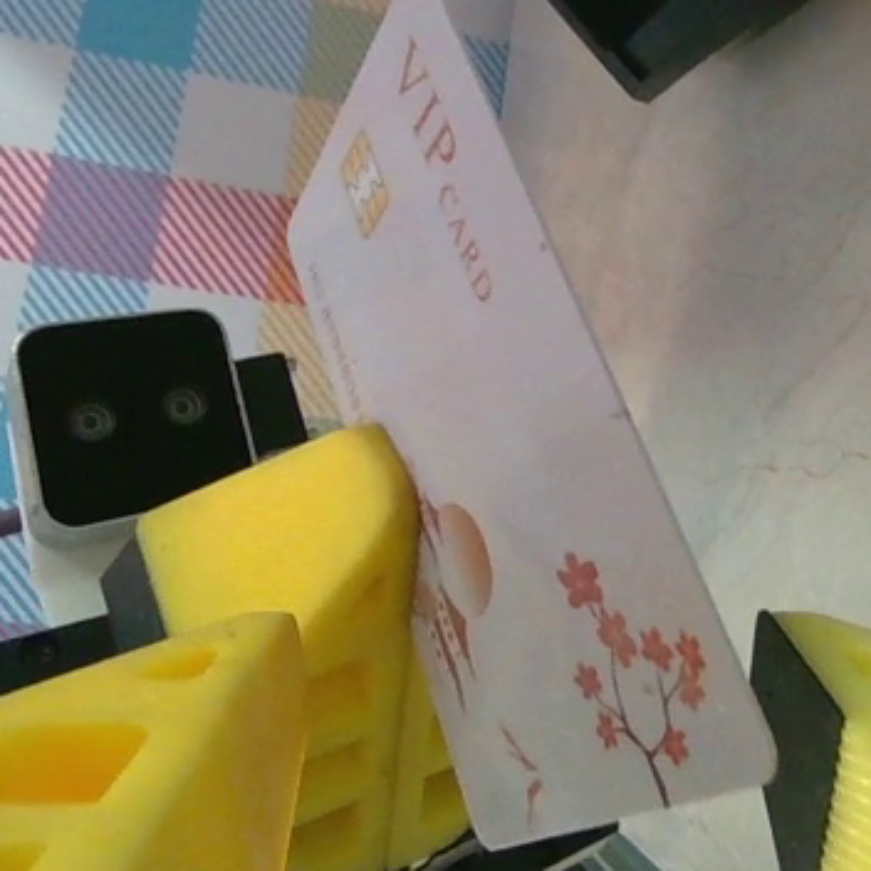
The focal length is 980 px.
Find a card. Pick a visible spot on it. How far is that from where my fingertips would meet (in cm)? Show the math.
Where the fingertips would meet: pixel (528, 662), depth ≈ 9.3 cm
Card: pixel (478, 444), depth ≈ 10.2 cm
Ahead = object depth - fingertip depth = 10.2 - 9.3 = 0.9 cm
Right of the fingertips ≈ -0.5 cm
Down from the fingertips ≈ -2.0 cm
Total distance = √(ahead² + right² + down²) = √(0.9² + (-0.5)² + (-2.0)²) = 2.2 cm
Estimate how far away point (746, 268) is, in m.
0.38
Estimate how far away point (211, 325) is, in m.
0.21
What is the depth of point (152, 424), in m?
0.19
